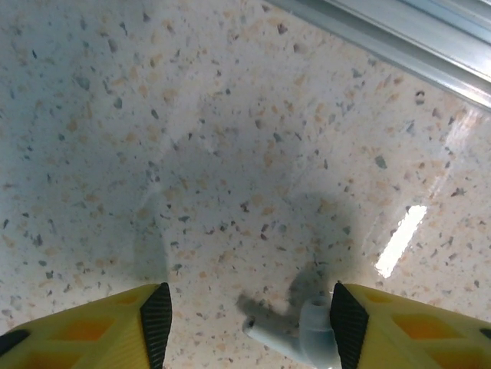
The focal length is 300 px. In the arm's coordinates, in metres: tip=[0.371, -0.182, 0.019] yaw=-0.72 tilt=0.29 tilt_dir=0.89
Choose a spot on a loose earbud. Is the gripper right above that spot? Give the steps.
Loose earbud: at (303, 337)
Spot straight below the gripper: (251, 288)
Gap right in the picture ≈ 0.017 m
Gap up in the picture ≈ -0.013 m
Picture right, in the arm's axes = (cos(yaw), sin(yaw)) = (cos(-0.72), sin(-0.72)) = (0.752, -0.659)
Picture up, in the arm's axes = (-sin(yaw), cos(yaw)) = (0.659, 0.752)
Move = gap right × picture right + gap up × picture up = 0.017 × (0.752, -0.659) + (-0.013) × (0.659, 0.752) = (0.004, -0.021) m
Target = tip + move = (0.371, -0.182) + (0.004, -0.021) = (0.375, -0.203) m
Length of the move = √(0.004² + (-0.021)²) = 0.021 m
Lined up (within 0.02 m)? 0.021 ≥ 0.02, so no
